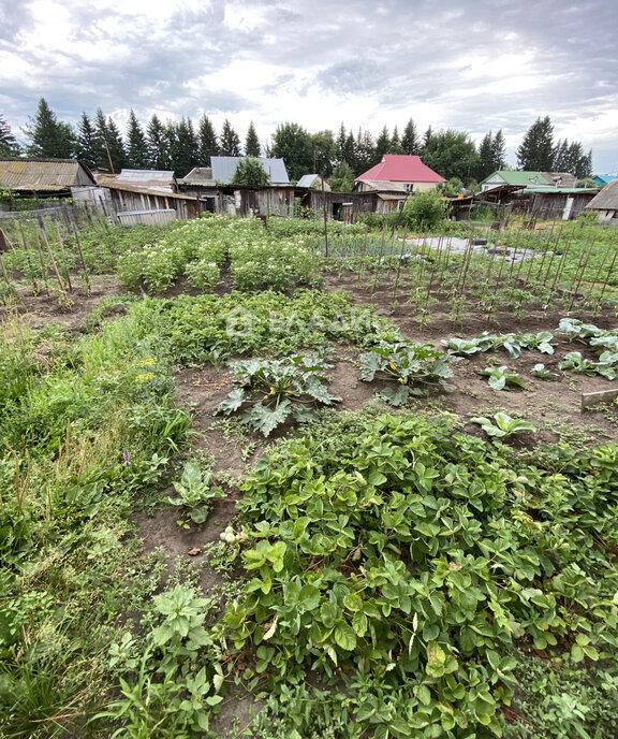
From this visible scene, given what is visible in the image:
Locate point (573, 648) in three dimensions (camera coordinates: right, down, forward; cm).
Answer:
(120, 127, 157)

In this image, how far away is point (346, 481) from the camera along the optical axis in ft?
6.84

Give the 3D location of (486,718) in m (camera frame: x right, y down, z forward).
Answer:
(0.68, 1.34, 1.33)

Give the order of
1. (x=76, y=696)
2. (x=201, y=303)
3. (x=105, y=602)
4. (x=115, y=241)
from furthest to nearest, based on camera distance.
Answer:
(x=115, y=241) > (x=201, y=303) > (x=105, y=602) > (x=76, y=696)

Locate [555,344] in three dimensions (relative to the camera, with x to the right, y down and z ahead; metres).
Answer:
(3.21, -0.33, 4.49)

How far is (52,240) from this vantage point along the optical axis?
11.3 meters

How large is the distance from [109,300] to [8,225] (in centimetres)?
878

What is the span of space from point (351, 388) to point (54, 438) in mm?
2572

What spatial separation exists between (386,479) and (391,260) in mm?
8483

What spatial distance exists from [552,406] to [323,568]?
266cm

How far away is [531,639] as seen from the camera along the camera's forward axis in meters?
1.70

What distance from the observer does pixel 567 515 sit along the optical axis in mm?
2158

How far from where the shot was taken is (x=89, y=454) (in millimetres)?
2430

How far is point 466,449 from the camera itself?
2340 millimetres

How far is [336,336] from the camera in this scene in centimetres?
473

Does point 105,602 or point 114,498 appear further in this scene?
point 114,498

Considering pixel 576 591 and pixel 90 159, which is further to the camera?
pixel 90 159

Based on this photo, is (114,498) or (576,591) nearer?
(576,591)

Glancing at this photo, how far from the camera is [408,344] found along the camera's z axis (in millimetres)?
3773

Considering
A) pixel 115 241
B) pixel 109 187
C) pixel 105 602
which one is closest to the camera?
pixel 105 602

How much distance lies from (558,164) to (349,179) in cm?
5824

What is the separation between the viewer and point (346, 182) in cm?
4241

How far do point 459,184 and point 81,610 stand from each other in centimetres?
5548
